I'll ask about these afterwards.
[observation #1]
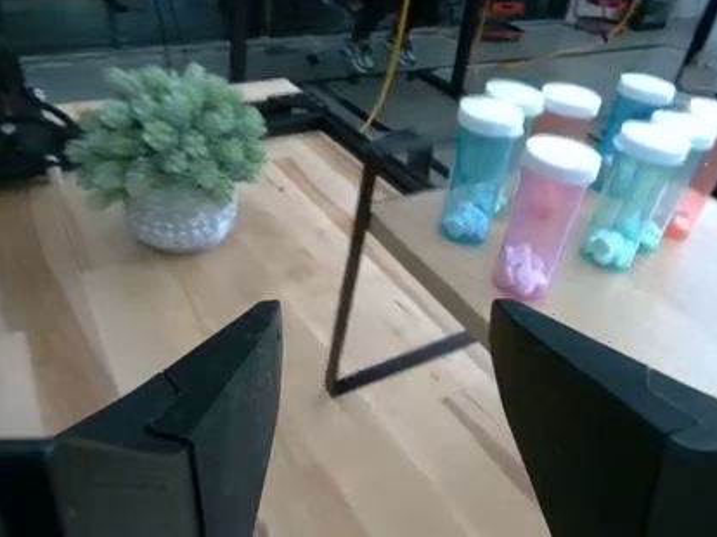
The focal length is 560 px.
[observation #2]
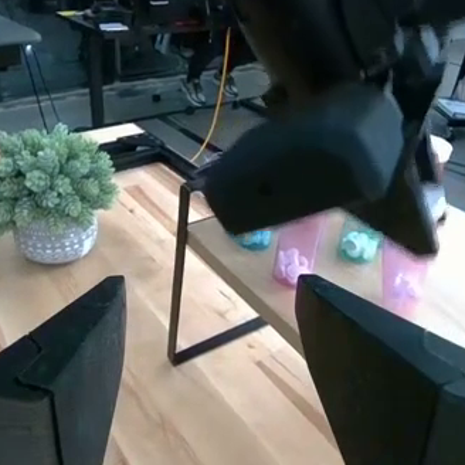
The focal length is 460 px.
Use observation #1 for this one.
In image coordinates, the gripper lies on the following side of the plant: right.
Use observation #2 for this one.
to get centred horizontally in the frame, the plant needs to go right.
